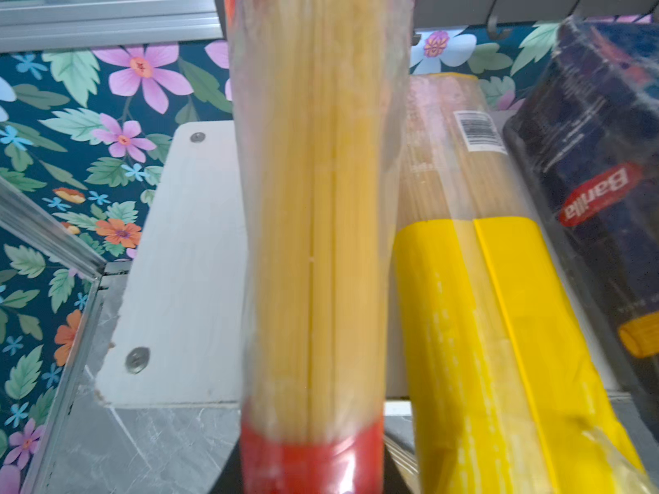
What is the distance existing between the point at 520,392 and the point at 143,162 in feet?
1.523

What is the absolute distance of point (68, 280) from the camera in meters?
0.513

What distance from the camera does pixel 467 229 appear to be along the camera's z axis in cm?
14.2

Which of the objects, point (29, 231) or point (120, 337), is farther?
point (29, 231)

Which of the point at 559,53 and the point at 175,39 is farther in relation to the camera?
the point at 175,39

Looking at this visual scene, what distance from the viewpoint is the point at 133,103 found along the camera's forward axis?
313mm

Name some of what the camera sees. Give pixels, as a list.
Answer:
- clear red-ended spaghetti bag [317, 214]

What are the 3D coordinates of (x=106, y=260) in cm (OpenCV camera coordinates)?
(-48.4, 2.8, 56.7)

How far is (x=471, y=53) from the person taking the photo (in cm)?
32.1

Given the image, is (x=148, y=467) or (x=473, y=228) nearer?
(x=473, y=228)

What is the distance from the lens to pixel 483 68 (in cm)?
33.5

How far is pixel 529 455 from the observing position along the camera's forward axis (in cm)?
9.7

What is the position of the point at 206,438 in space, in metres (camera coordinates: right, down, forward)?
(-0.189, 0.275, 0.409)

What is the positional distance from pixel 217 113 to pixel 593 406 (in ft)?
1.282

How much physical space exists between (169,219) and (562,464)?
218 mm

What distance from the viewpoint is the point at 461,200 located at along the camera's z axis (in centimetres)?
15.2

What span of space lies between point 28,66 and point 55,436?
0.494m

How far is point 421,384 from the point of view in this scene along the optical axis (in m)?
0.118
